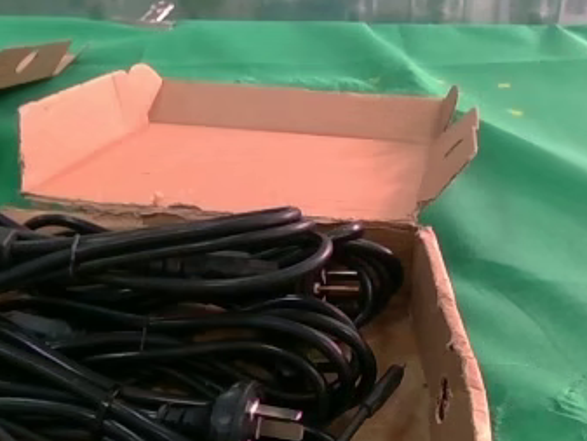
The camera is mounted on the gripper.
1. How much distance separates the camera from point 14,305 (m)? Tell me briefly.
The depth is 0.329 metres.
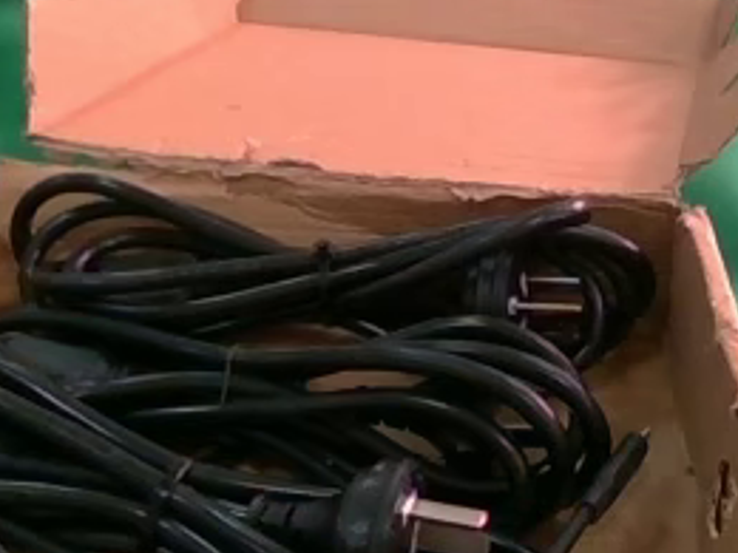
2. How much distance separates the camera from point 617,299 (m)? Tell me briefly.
The depth is 0.322 metres.
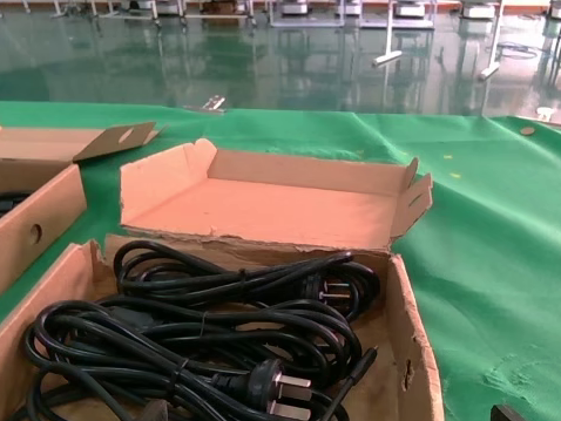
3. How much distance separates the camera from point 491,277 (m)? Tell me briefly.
The depth is 0.364 metres.
